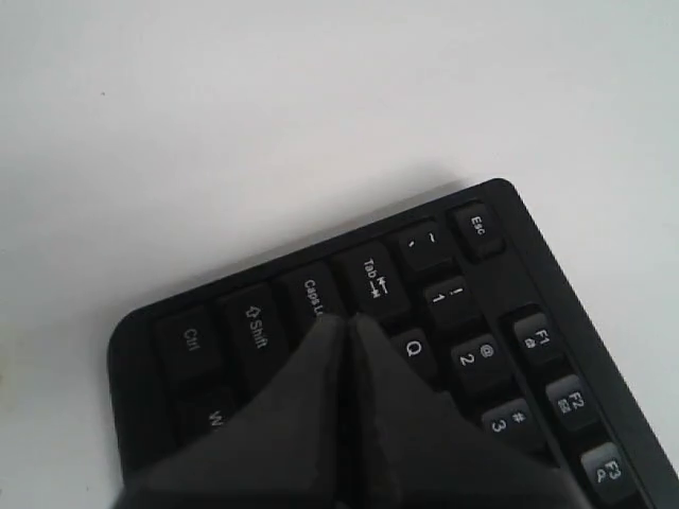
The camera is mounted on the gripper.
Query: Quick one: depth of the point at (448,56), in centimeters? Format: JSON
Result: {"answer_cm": 21.5}
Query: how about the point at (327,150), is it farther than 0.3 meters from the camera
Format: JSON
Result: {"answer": false}
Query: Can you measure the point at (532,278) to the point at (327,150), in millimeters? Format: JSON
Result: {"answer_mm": 85}
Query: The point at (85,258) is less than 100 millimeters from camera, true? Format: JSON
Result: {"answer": false}
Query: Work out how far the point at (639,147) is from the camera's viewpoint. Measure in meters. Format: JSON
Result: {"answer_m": 0.204}
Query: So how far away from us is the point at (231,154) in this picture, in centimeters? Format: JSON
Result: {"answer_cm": 19.4}
